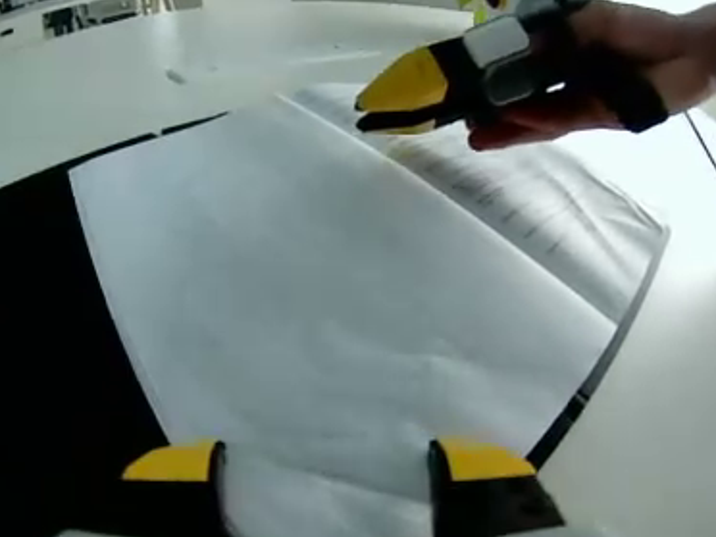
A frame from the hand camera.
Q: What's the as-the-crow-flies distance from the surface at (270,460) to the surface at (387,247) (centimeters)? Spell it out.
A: twelve centimetres
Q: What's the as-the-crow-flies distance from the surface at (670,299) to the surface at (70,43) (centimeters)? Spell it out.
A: ninety-four centimetres
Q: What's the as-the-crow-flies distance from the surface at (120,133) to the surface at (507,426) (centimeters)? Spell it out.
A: thirty-three centimetres
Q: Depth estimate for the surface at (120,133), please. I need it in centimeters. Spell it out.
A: twenty-seven centimetres
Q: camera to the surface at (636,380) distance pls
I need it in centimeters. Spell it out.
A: seventeen centimetres
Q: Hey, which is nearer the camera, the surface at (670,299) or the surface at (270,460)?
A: the surface at (270,460)
